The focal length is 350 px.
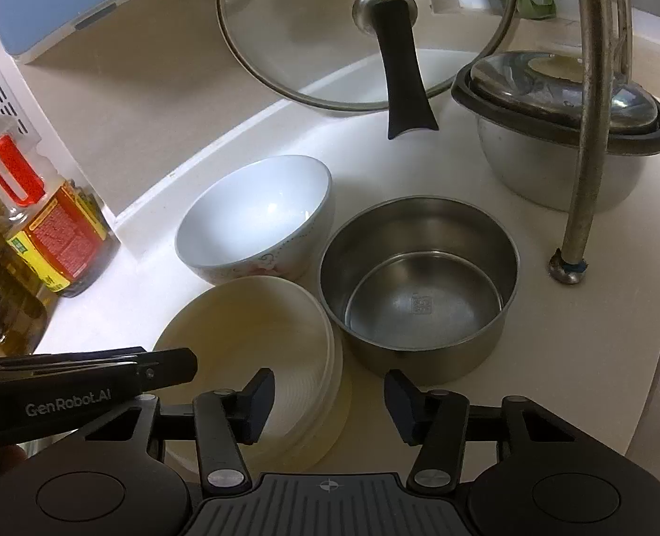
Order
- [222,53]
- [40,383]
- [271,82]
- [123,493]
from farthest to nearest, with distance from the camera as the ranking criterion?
[271,82]
[222,53]
[40,383]
[123,493]

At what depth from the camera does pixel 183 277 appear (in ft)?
1.031

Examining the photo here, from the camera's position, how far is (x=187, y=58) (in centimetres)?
31.0

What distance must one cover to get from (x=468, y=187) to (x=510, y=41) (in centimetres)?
25.0

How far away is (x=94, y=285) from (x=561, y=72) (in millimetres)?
526

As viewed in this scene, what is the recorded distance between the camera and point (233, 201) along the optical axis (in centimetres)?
28.6

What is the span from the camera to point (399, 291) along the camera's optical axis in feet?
0.770

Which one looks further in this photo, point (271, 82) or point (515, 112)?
point (271, 82)

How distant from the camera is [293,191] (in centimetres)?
27.6

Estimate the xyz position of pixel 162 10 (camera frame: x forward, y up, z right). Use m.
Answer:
(0.263, 0.272, -0.171)

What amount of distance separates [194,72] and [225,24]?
6.4cm

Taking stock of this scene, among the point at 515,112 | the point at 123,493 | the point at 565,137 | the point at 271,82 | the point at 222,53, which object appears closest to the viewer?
the point at 123,493

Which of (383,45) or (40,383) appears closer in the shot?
(40,383)

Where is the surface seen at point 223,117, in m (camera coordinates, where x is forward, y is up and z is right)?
(0.372, 0.177, -0.123)

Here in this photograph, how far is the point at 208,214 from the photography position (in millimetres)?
276

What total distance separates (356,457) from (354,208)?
21.0cm

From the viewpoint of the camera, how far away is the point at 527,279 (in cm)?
21.0

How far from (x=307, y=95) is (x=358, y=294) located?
30.0 cm

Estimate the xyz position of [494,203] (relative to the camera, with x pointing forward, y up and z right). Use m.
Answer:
(0.267, 0.055, 0.136)

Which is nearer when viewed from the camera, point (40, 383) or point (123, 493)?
point (123, 493)

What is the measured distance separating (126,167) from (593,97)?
392 millimetres

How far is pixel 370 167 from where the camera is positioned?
35.0 cm

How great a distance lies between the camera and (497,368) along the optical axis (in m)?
0.178
